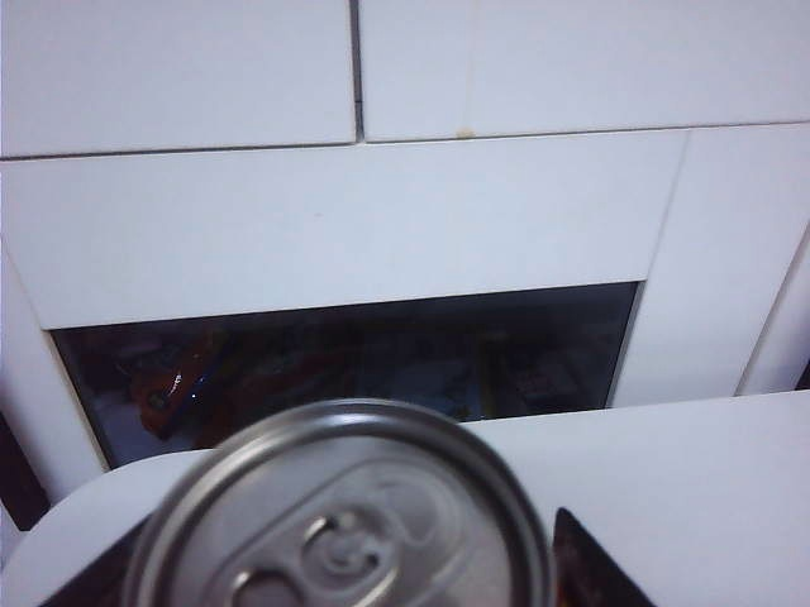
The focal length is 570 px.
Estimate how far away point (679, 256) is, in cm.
25.5
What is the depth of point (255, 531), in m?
0.078
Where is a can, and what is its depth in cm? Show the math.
Position in the image: (367, 502)
Opposite edges: (162, 502), (529, 502)
Size in the image = 529 - 162 = 367 px
Actual size ≈ 5.2 cm
Distance = focal length × actual size / size in the image = 570 × 5.2 / 367 = 8.1 cm
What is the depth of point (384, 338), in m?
0.256
